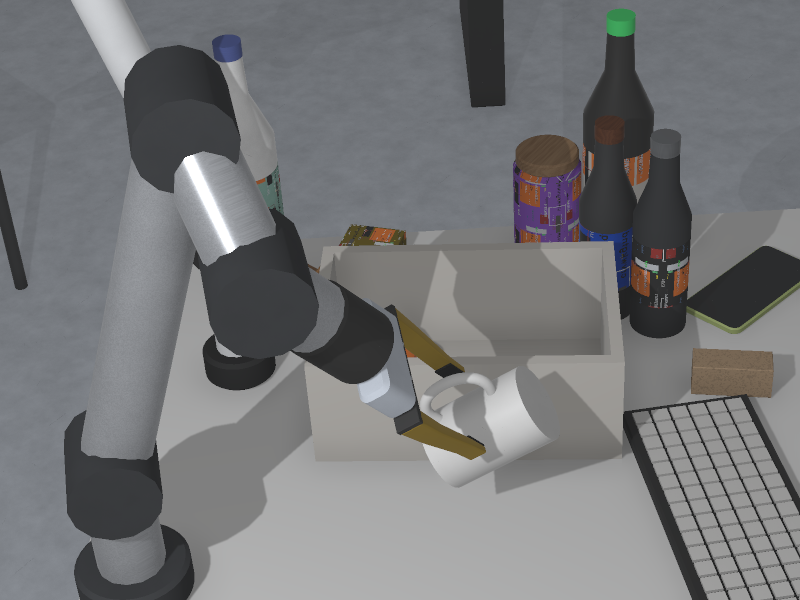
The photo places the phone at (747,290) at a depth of 1.77 m.
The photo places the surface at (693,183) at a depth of 3.70 m.
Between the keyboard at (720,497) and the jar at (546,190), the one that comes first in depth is the keyboard.
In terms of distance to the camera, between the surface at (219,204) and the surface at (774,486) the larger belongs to the surface at (774,486).
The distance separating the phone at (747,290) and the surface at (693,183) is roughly 1.97 m.
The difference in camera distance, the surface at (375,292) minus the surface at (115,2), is 0.23 m.
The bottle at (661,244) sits 1.65 m from the camera.
